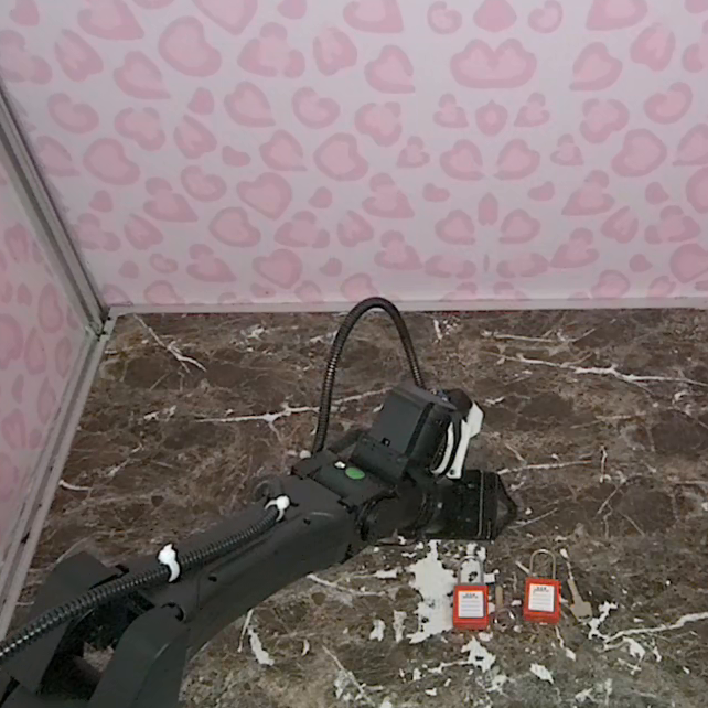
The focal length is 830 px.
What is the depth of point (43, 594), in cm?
47.5
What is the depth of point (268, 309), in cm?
124.3
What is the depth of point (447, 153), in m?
1.069
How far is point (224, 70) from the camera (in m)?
0.986
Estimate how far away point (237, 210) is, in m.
1.136
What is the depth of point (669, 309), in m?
1.235
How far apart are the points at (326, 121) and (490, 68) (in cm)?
21.3
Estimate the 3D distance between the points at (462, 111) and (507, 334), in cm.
32.5
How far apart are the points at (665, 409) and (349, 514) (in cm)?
61.6
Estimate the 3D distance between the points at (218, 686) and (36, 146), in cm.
70.5
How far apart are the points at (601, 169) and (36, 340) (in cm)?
79.9
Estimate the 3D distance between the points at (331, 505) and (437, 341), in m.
0.602
